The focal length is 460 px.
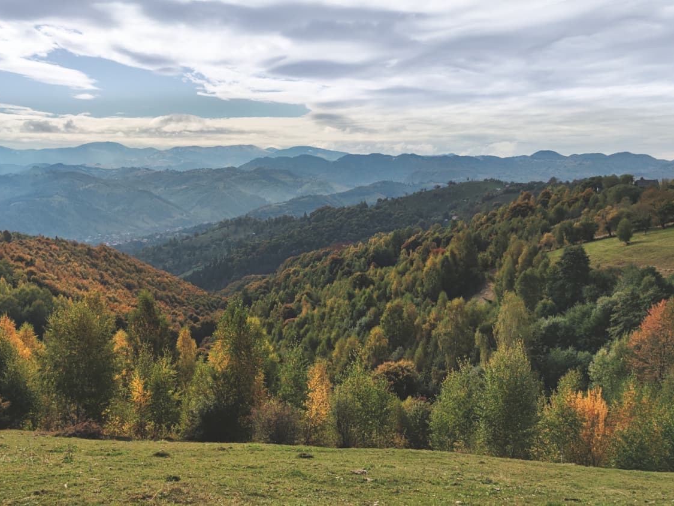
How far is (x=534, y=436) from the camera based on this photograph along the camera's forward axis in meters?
46.7

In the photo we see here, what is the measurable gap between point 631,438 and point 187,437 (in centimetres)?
3975

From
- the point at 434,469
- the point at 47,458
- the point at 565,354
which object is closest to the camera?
the point at 47,458

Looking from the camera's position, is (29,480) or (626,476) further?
(626,476)

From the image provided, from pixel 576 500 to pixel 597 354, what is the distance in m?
45.3

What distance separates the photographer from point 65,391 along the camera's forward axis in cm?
4059

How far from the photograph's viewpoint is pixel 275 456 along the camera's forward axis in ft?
104

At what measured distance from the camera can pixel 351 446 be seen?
46921 millimetres

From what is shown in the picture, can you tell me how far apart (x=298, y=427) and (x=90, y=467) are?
72.9ft

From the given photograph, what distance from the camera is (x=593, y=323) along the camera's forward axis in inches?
3007

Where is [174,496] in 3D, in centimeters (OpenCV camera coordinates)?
(-734, 1091, 2016)

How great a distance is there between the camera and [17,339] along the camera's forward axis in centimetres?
7120

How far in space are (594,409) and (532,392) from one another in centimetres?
567

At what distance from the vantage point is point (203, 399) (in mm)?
44028

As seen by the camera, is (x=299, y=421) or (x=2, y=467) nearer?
(x=2, y=467)

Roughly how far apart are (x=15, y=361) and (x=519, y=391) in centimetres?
5058

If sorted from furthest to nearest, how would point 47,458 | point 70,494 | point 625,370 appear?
1. point 625,370
2. point 47,458
3. point 70,494

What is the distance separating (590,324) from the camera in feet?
251

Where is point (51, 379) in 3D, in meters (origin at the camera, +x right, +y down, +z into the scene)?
(-26.37, 11.68, 40.53)

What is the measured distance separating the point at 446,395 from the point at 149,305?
3917 cm

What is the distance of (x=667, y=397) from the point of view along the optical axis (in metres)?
49.2

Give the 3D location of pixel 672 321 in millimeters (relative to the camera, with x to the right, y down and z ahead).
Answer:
(39148, 8036, 58194)

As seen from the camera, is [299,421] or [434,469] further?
[299,421]
